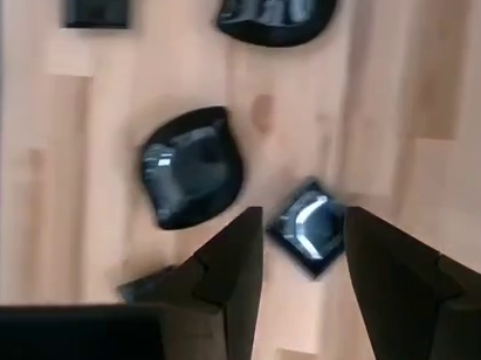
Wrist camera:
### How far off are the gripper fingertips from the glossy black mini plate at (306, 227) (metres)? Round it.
0.21

